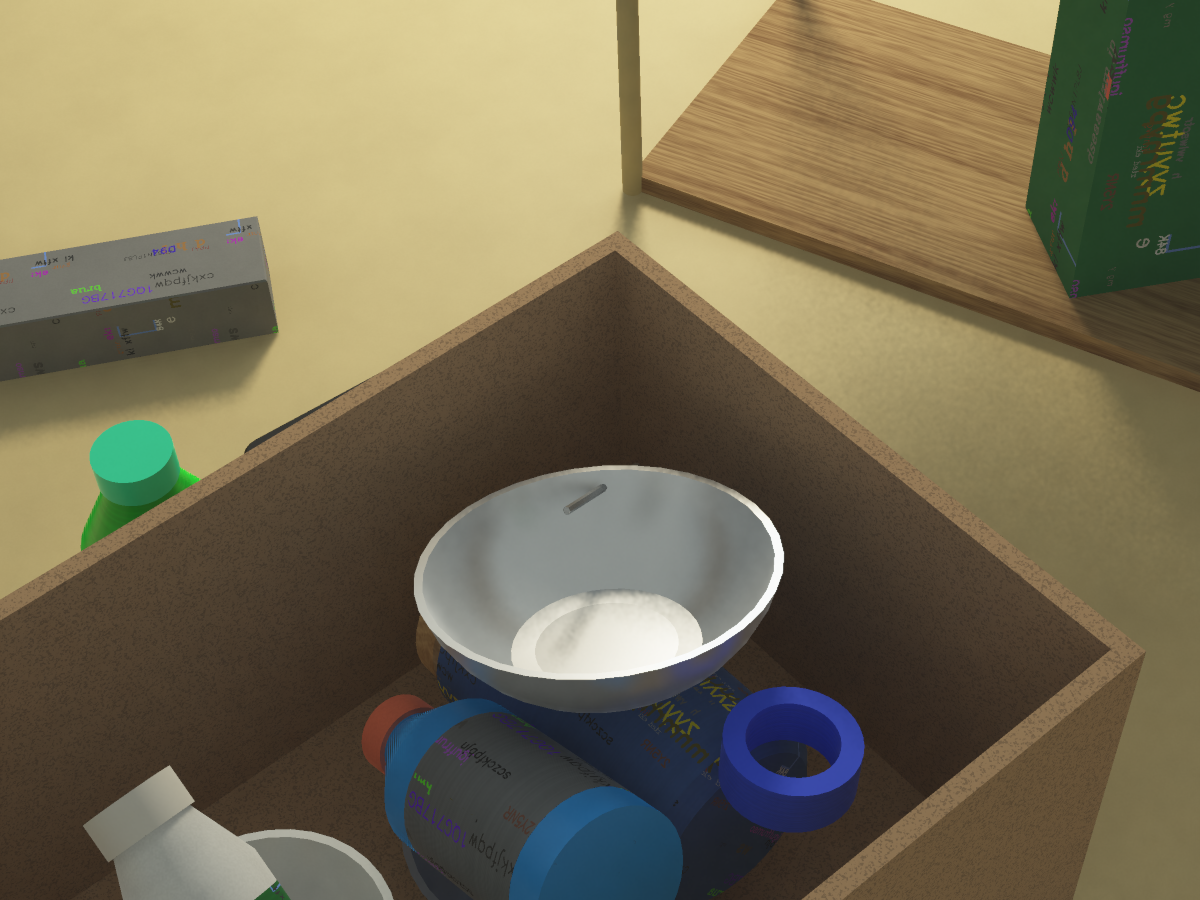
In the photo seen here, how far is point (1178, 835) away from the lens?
783 mm

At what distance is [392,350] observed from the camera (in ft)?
3.178

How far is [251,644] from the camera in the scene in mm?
758

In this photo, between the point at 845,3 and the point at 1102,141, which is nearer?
the point at 1102,141

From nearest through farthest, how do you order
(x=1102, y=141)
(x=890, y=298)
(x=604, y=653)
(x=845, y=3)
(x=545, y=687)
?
(x=545, y=687)
(x=604, y=653)
(x=1102, y=141)
(x=890, y=298)
(x=845, y=3)

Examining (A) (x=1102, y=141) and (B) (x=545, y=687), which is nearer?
(B) (x=545, y=687)

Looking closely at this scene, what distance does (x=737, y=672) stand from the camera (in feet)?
2.743

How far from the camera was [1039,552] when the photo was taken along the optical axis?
875 millimetres

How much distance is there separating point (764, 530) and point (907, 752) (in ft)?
0.456

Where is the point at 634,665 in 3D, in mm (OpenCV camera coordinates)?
(12, 75, 697)

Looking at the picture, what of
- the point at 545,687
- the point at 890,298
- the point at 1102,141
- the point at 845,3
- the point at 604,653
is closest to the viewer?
the point at 545,687

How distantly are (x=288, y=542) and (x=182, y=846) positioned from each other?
0.177m

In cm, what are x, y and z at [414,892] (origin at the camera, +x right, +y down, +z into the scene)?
(-7.2, 17.1, 77.5)

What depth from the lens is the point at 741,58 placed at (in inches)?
42.85

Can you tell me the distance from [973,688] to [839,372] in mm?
261

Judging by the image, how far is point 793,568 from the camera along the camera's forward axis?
0.782 meters

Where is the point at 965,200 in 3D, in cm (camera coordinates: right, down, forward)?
(18.4, -12.5, 100.8)

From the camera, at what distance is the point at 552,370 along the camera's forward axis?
2.567ft

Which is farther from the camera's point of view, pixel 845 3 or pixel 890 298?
pixel 845 3

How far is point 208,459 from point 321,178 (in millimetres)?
196

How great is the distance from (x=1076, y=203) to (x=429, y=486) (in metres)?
0.350

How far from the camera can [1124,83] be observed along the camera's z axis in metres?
0.863

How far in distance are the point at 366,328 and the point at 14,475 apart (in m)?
0.180
